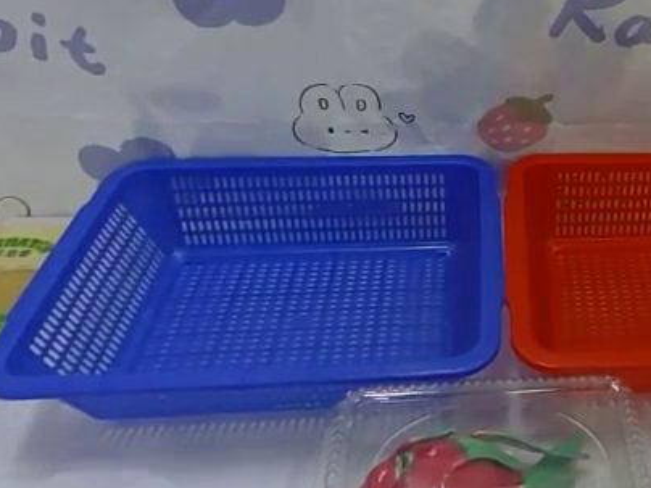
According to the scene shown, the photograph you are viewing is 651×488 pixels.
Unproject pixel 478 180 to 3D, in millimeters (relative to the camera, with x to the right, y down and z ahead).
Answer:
(135, -61, 689)

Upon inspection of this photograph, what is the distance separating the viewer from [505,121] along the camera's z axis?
677 millimetres

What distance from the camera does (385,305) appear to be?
28.69 inches

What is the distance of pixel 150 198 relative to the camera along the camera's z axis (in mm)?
777

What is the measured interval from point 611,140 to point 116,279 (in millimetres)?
456

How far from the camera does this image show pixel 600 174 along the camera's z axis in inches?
27.62

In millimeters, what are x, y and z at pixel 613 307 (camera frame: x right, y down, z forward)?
(264, 74, 689)

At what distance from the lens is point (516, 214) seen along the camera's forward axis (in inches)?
25.61

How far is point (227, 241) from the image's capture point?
32.15 inches

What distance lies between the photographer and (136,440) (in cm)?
67.7

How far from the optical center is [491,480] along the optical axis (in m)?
0.500

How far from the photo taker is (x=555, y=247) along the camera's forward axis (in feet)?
2.425

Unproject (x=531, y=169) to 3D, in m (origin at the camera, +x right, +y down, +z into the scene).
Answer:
(0.186, -0.073, 0.689)
